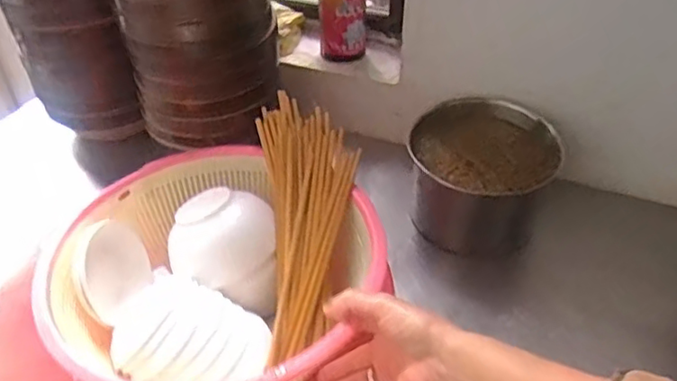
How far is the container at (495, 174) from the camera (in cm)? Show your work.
Opposite edges: (482, 96), (482, 254)
Physical span ≈ 19.8 cm
Span in pixels = 254 − 96 = 158 px
Focal length ≈ 610 px
Distance from the camera = focal length × physical span ÷ span in pixels = 610 × 19.8 ÷ 158 = 76.4 cm
